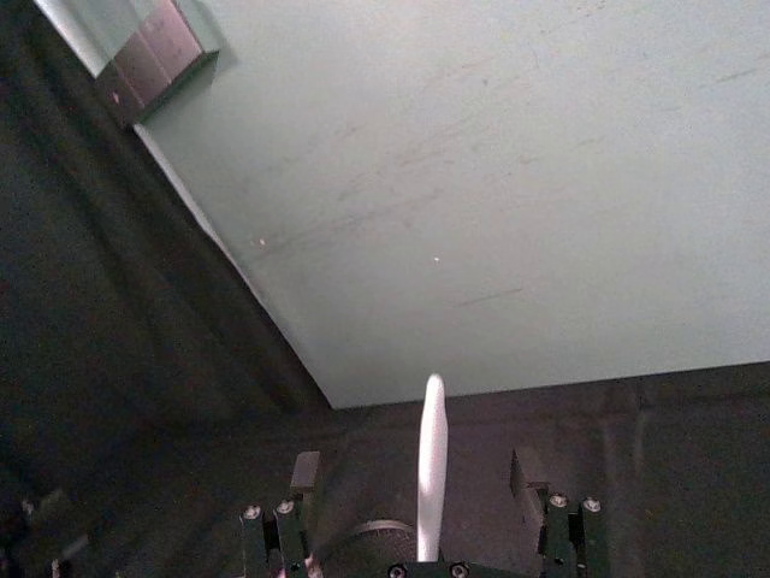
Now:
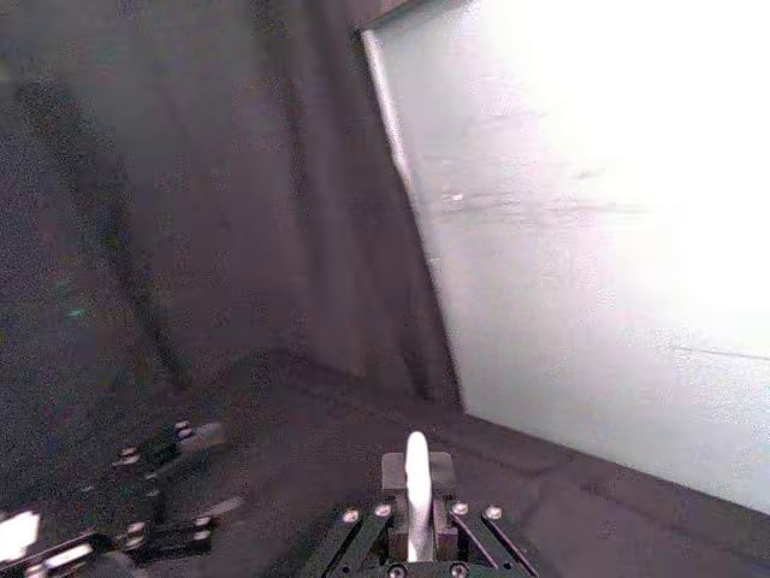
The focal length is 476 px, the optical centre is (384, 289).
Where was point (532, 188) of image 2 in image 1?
[313, 217]
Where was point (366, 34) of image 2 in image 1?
[135, 127]
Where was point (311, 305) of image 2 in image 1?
[165, 376]
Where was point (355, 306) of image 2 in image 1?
[208, 363]
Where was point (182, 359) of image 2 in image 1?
[45, 470]
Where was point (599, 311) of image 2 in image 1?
[398, 296]
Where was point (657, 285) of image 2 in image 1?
[425, 263]
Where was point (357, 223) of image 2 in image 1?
[184, 290]
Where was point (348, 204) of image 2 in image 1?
[169, 276]
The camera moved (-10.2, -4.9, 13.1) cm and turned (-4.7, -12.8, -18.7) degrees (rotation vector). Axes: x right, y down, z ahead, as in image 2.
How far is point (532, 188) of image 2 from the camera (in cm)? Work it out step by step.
Same point in image 1: (313, 217)
Lens distortion: small
Without the rotation = (313, 217) rotated by (4.7, 12.8, 18.7) degrees = (451, 175)
Shift in x = 451 − 532 = -81 px
Pixels from centre = 451 − 384 = 67 px
Depth = (focal length × move right − pixels from centre × move ahead) ÷ shift = (476 × (-10.2) − 67 × 13.1) ÷ (-81) = (-4855.2 − 877.7) ÷ (-81) = -5732.9 ÷ (-81) = 70.8 cm
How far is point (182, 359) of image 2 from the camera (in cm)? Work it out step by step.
Same point in image 1: (45, 470)
Lens distortion: small
Without the rotation = (45, 470) rotated by (4.7, 12.8, 18.7) degrees = (161, 323)
Shift in y = 323 − 359 = -36 px
Pixels from centre = 323 − 289 = 34 px
Depth = (focal length × move down − pixels from centre × move ahead) ÷ shift = (476 × (-4.9) − 34 × 13.1) ÷ (-36) = (-2332.4 − 445.4) ÷ (-36) = -2777.8 ÷ (-36) = 77.2 cm
